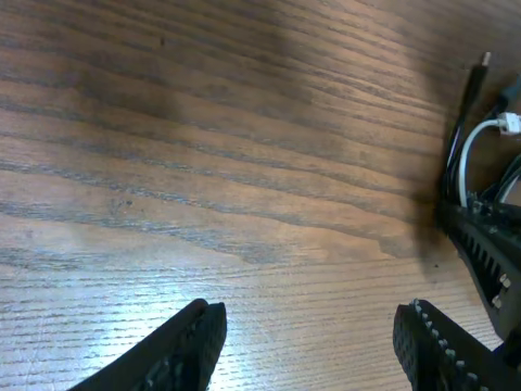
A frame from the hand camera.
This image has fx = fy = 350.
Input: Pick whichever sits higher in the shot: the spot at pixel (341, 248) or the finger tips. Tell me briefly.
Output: In the shot, the spot at pixel (341, 248) appears higher than the finger tips.
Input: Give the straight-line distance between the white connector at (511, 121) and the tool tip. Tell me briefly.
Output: The gap from the gripper tips to the white connector at (511, 121) is around 20.3 cm.
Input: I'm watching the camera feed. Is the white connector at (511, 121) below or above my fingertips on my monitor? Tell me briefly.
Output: In the photo, the white connector at (511, 121) is above the fingertips.
